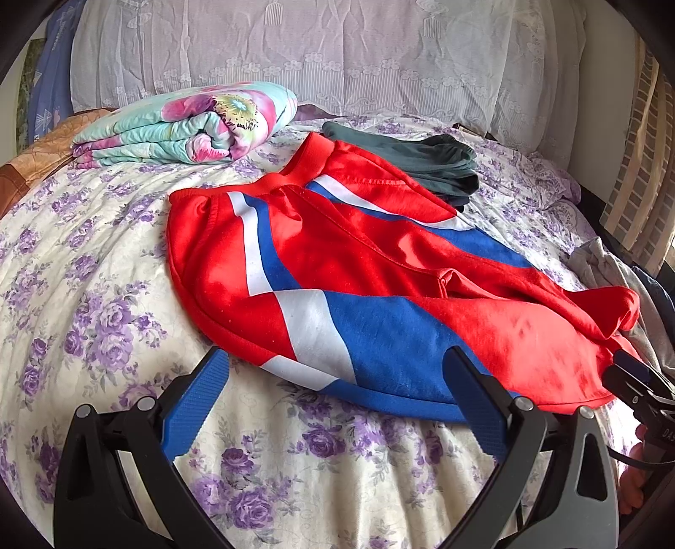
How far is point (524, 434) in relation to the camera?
0.159 ft

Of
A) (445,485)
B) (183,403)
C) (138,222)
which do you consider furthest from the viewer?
(138,222)

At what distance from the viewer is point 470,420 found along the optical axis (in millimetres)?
78

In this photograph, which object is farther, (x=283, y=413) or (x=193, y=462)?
(x=283, y=413)

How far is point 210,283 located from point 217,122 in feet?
0.996

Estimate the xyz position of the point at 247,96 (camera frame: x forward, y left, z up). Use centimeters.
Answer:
(36.5, 15.8, 32.7)

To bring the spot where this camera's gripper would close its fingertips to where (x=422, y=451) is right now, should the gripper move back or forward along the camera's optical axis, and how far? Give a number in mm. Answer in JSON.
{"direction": "back", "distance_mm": 24}

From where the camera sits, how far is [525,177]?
0.612 metres

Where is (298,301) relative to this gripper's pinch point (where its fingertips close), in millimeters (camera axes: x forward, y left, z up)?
(7, 20, 22)

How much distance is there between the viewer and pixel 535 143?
613 millimetres

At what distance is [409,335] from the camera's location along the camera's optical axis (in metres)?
0.144

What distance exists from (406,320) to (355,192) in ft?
0.688

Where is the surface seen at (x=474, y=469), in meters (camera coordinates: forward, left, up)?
(0.097, -0.076, -0.104)

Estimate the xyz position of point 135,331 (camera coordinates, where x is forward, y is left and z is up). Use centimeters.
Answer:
(11.5, 11.6, -3.1)

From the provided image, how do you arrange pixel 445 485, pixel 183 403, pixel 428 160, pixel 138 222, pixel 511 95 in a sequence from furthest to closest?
pixel 511 95
pixel 428 160
pixel 138 222
pixel 445 485
pixel 183 403

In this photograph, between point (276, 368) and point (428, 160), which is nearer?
point (276, 368)

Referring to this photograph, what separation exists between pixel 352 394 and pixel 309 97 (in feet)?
2.563

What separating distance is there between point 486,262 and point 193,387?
0.910 ft

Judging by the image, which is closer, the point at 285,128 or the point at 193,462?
the point at 193,462

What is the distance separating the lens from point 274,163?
390 mm

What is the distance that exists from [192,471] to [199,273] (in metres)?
0.110

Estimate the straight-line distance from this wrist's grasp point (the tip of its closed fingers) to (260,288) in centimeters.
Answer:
7.7

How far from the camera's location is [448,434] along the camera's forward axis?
0.374ft

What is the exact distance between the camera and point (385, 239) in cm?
24.2

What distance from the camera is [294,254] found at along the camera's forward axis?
0.721ft

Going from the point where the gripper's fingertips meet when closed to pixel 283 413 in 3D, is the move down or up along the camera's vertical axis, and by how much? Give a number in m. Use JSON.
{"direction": "down", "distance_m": 0.035}

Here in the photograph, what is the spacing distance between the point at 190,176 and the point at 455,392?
339 mm
